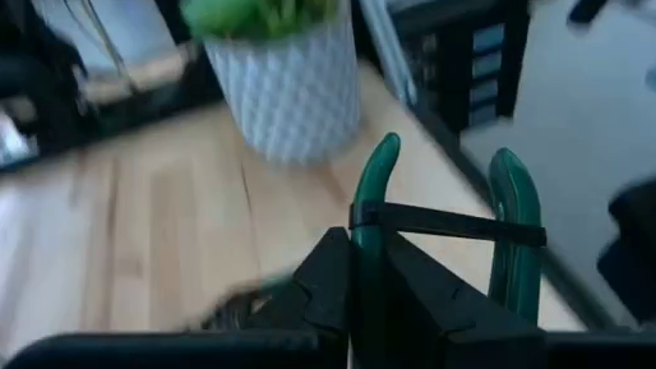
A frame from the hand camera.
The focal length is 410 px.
1. From this vantage point, how far off is the surface at (x=370, y=91)?
A: 0.963 m
B: 0.482 m
B
2. For this image, is the camera closer to the green-handled pruner at pixel (x=444, y=229) or not, when compared with the surface at (x=217, y=303)?
A: Yes
B: No
A
3. Is it the surface at (x=31, y=23) or the surface at (x=161, y=286) that's farther from the camera?
A: the surface at (x=161, y=286)
B: the surface at (x=31, y=23)
B
4. Less than 0.67 m between the lens and the surface at (x=332, y=187)?
A: No
B: Yes
B
5. The surface at (x=300, y=305) or the surface at (x=55, y=185), which one's closer?
A: the surface at (x=300, y=305)
B: the surface at (x=55, y=185)
A
6. Find the distance between the green-handled pruner at pixel (x=444, y=229) and the surface at (x=332, y=187).
A: 0.168 m
B: 0.098 m
C: 0.289 m
C
7. How far is the surface at (x=300, y=305) located from the surface at (x=161, y=286)?
A: 0.187 m
B: 0.310 m
B
